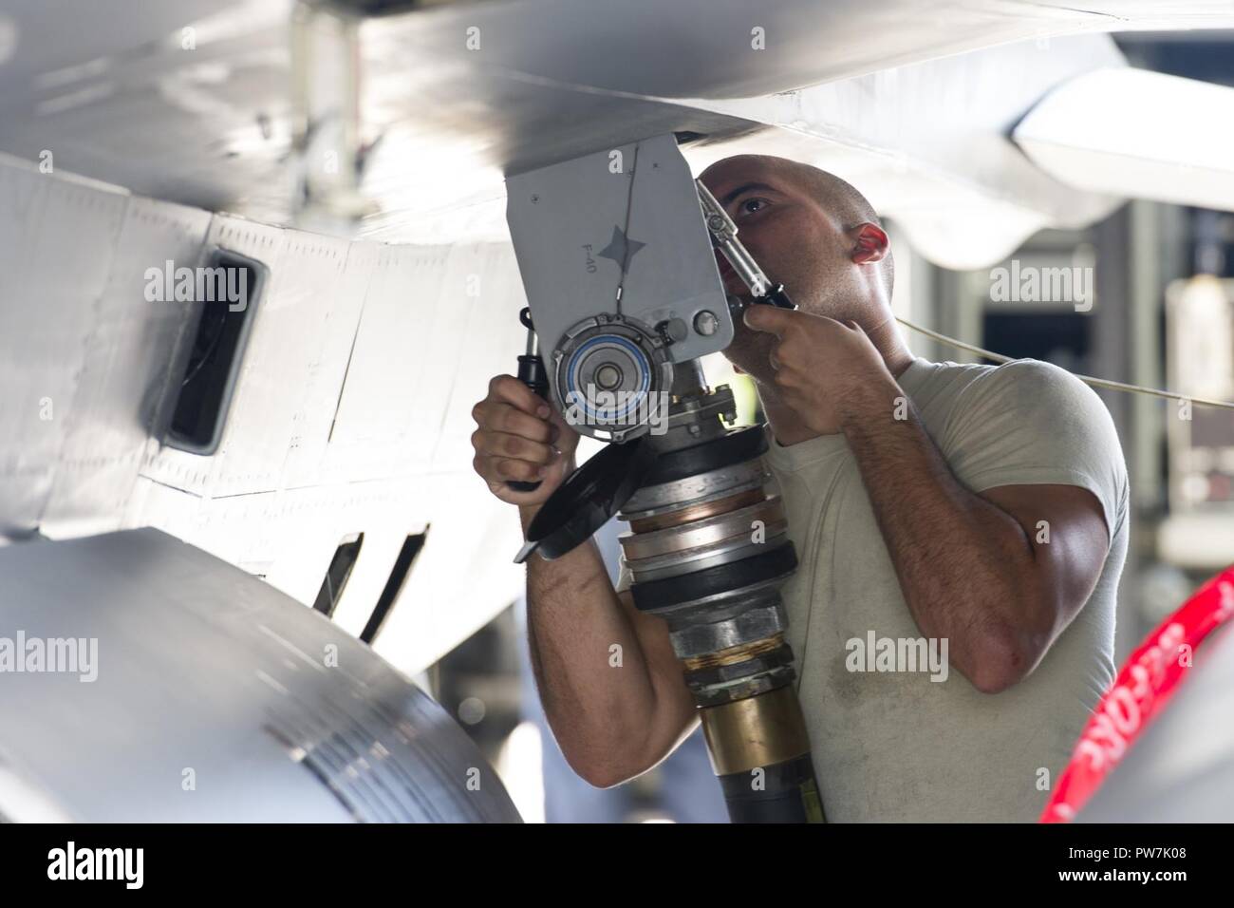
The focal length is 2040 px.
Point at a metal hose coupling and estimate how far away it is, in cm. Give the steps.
Position in the image: (723, 599)
Edge pixels: (682, 369), (772, 822)
Span in the image = √((772 − 682)² + (822 − 369)²) = 462 px
Real span ≈ 38.8 cm
Distance = focal length × real span ÷ span in the image = 2040 × 38.8 ÷ 462 = 171.3 cm
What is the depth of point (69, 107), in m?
1.519
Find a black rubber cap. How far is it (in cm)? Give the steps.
Position in the image: (588, 500)
Edge pixels: (516, 563), (646, 444)
Span in the image = √((646 − 516)² + (563 − 444)²) = 176 px
Real span ≈ 14.6 cm
Distance = focal length × real span ÷ span in the image = 2040 × 14.6 ÷ 176 = 169.2 cm
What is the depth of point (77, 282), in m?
1.636
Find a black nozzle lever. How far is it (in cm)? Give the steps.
Position in the image: (531, 381)
Edge pixels: (526, 489), (531, 312)
Span in the image = √((531 − 526)² + (489 − 312)²) = 177 px
Real span ≈ 15.4 cm
Distance = focal length × real span ÷ span in the image = 2040 × 15.4 ÷ 177 = 177.5 cm
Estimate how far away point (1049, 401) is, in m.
1.806
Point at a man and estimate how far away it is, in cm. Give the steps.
Position in the image: (868, 541)
Edge pixels: (704, 176), (1050, 784)
Span in the image = √((1050 − 704)² + (784 − 176)²) = 700 px
Real span ≈ 61.3 cm
Distance = focal length × real span ÷ span in the image = 2040 × 61.3 ÷ 700 = 178.6 cm
